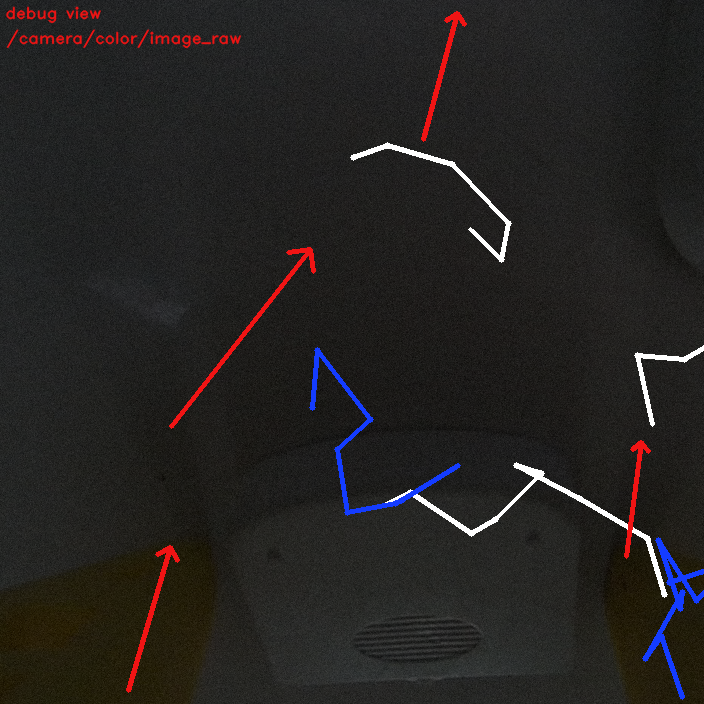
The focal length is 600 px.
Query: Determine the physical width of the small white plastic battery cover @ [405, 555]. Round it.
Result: 5 cm
